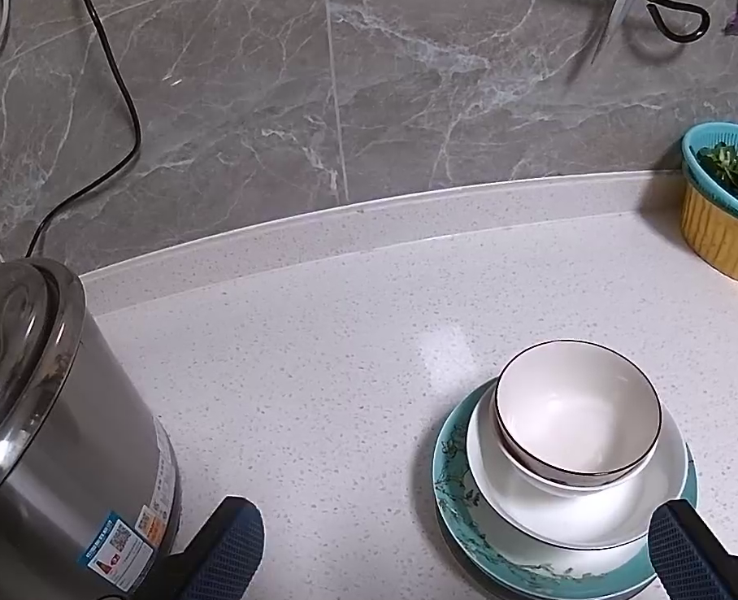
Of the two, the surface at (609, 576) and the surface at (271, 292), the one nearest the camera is the surface at (609, 576).
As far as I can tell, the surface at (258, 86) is 50 centimeters from the camera.
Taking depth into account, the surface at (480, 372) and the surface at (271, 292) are 27 centimeters apart.
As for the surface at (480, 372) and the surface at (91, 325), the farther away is the surface at (480, 372).
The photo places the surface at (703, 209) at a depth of 55 centimeters.
